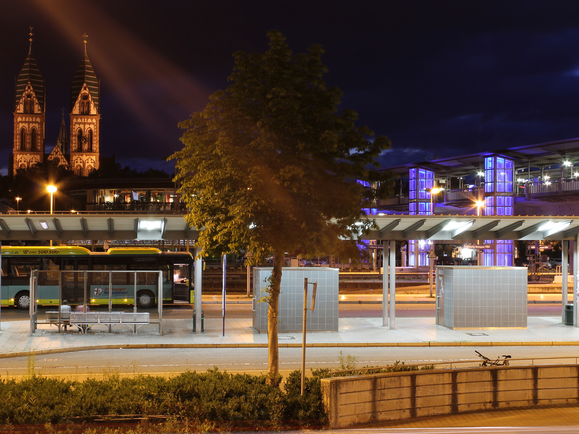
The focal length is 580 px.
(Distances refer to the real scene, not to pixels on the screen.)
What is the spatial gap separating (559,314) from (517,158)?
31.2 meters

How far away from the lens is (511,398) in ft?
32.4

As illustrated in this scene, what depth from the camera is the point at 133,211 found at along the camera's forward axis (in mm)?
76787

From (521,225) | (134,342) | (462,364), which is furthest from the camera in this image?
(521,225)

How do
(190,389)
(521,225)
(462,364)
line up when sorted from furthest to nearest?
(521,225) > (462,364) > (190,389)

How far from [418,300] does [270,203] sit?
24368 mm

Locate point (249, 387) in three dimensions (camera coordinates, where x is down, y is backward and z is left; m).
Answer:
(2.71, -9.15, 0.63)

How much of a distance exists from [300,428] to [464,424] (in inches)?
102

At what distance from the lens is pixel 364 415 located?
29.0 feet

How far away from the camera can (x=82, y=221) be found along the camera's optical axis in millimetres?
18411

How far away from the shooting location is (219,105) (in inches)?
387

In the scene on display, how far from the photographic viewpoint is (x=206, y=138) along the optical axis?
9785 millimetres

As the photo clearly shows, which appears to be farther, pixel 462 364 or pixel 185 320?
pixel 185 320

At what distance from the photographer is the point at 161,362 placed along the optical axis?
47.5 feet

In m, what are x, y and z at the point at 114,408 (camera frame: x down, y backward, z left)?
(2.75, -8.29, 2.51)

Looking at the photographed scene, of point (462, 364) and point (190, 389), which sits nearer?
point (190, 389)

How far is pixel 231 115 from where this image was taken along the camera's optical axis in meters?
9.73

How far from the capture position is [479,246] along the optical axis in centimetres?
3304

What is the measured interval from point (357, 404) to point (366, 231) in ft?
12.1

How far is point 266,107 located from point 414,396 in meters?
5.30

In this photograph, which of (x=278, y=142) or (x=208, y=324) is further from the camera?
(x=208, y=324)

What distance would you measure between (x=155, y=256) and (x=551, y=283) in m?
29.6

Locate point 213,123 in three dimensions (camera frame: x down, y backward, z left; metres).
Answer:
(-1.56, -9.63, 1.27)
